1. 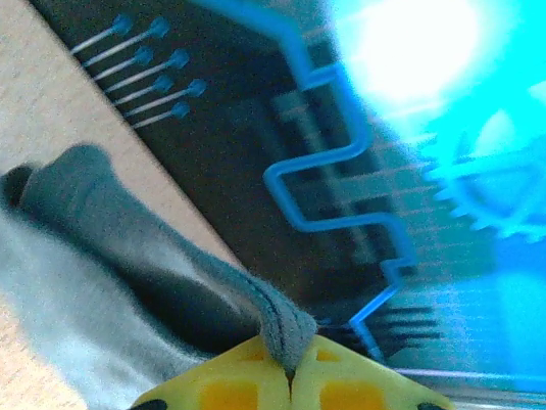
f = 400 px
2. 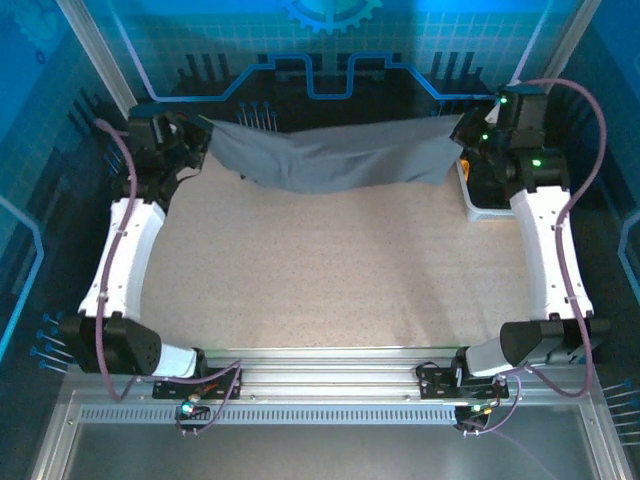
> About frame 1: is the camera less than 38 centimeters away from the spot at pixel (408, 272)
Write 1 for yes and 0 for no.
0
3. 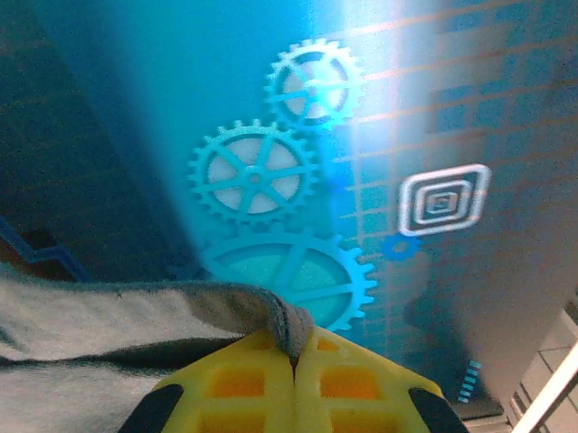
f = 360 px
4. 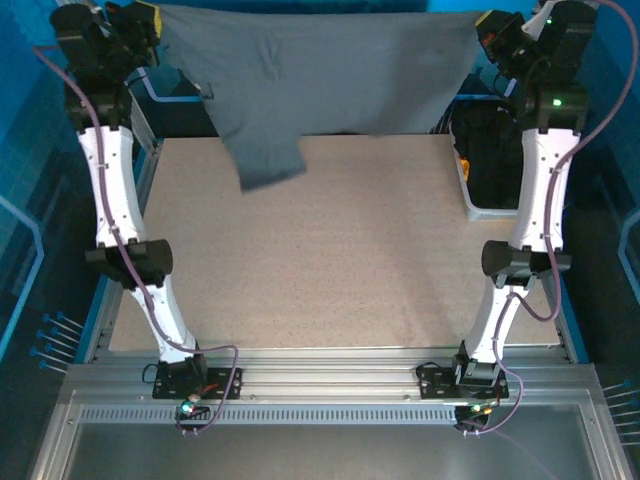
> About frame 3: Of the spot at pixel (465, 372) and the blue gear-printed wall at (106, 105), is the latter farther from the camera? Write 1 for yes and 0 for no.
0
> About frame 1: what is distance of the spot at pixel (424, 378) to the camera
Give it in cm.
84.6
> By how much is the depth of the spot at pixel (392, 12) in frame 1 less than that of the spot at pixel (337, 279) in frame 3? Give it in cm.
10.9
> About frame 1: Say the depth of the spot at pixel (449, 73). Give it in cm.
38.0
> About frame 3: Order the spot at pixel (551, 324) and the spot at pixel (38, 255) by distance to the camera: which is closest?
spot at pixel (38, 255)
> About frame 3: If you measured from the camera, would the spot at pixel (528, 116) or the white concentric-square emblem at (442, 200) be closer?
spot at pixel (528, 116)
